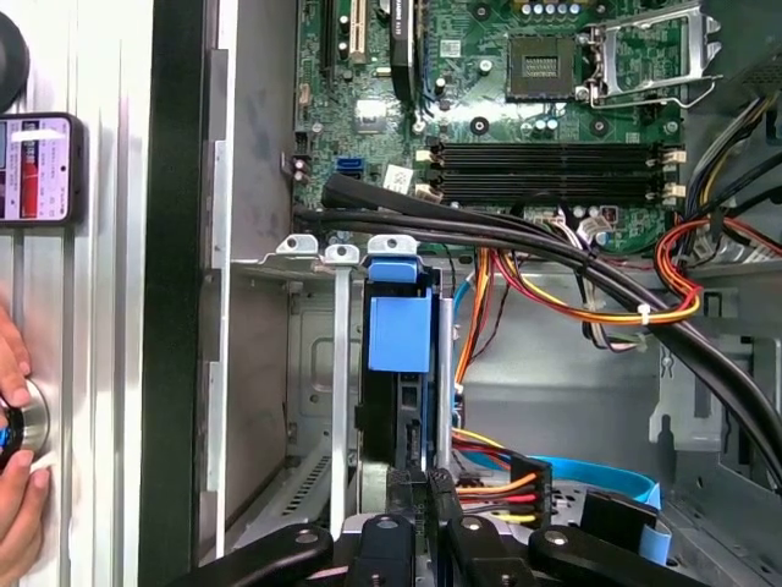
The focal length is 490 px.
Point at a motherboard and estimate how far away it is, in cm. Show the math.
Position in the image: (452, 103)
Opposite edges: (296, 127), (681, 127)
Size in pixels = 681 - 296 = 385 px
Real size ≈ 24.3 cm
Distance from the camera = focal length × real size / size in pixels = 490 × 24.3 / 385 = 30.9 cm
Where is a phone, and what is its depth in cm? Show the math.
Position in the image: (42, 146)
Opposite edges: (42, 114), (42, 225)
Size in pixels = 225 - 114 = 111 px
Real size ≈ 7.8 cm
Distance from the camera = focal length × real size / size in pixels = 490 × 7.8 / 111 = 34.4 cm
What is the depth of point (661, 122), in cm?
29.8
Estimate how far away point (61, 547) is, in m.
0.347
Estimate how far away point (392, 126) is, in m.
0.312
